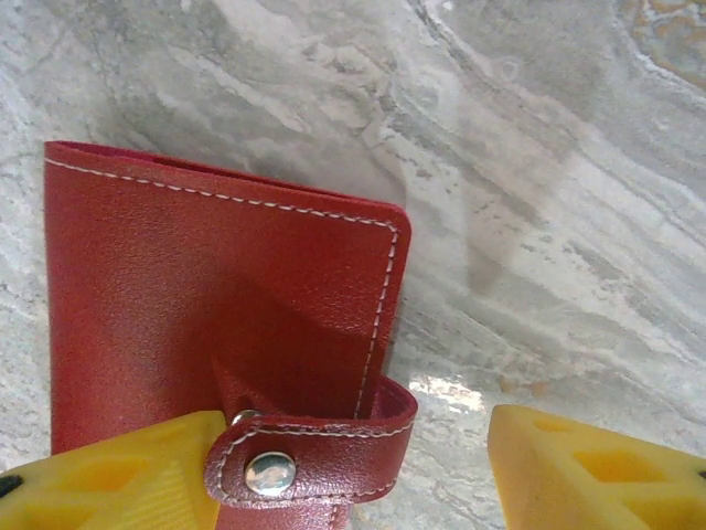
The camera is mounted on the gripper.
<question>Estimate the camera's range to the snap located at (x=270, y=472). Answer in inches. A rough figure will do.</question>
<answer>3</answer>
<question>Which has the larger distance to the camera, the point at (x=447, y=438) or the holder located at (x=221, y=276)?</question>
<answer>point at (x=447, y=438)</answer>
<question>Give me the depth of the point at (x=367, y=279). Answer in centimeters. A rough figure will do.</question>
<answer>8</answer>
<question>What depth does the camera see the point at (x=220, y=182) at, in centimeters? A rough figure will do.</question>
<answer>8</answer>
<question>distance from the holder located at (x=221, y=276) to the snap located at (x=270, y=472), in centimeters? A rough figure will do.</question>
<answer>4</answer>
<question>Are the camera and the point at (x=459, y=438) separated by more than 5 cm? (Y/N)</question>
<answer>Y</answer>
